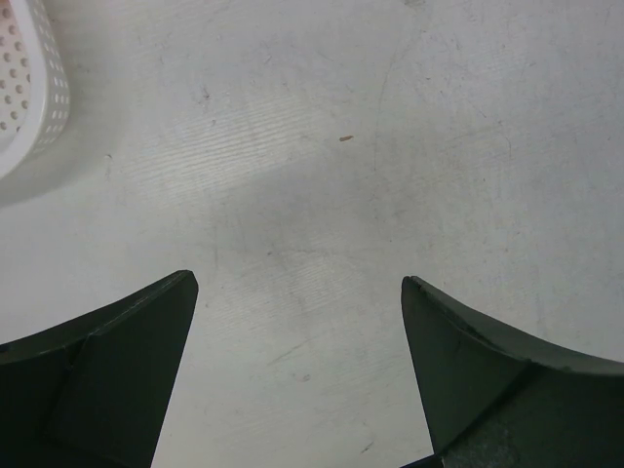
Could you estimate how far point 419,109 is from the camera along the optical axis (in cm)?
34.3

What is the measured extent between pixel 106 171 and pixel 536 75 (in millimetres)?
393

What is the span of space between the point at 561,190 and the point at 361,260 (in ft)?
0.690

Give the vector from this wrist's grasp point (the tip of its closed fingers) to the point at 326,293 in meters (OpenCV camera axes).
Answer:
(0.020, 0.035, 0.214)

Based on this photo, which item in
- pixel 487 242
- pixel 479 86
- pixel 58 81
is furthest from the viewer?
pixel 487 242

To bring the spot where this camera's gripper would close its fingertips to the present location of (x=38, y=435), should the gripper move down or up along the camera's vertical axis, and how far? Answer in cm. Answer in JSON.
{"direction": "down", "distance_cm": 1.8}

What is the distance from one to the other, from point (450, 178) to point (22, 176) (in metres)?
0.372

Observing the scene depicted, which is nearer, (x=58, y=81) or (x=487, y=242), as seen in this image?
(x=58, y=81)

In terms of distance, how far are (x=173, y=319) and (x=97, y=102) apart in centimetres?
26.4

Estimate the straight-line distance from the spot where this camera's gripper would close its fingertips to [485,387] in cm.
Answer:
8.3

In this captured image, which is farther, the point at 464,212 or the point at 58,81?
the point at 464,212

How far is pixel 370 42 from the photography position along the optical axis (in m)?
0.327

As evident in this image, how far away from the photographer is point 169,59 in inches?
12.27

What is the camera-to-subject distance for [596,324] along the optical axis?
0.405 meters

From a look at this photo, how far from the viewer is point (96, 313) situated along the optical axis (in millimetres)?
101

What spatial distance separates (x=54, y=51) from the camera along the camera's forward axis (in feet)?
0.883

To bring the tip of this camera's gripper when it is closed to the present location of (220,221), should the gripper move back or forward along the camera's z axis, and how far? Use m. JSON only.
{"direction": "forward", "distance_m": 0.190}

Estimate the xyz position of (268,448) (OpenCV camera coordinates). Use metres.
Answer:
(-0.042, 0.213, 0.386)

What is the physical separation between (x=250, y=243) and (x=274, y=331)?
0.291 ft

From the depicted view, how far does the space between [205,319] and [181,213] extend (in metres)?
0.100

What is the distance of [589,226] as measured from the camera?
0.384 metres

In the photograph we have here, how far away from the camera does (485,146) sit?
356mm

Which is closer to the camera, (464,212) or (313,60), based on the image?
(313,60)

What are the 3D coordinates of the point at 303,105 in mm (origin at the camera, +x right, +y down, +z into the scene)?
(-5, -114, 330)

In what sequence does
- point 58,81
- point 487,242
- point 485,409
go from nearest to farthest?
point 485,409 < point 58,81 < point 487,242

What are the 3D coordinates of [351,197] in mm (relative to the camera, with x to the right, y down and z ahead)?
(38, -37, 350)

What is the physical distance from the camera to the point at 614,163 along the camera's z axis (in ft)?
1.228
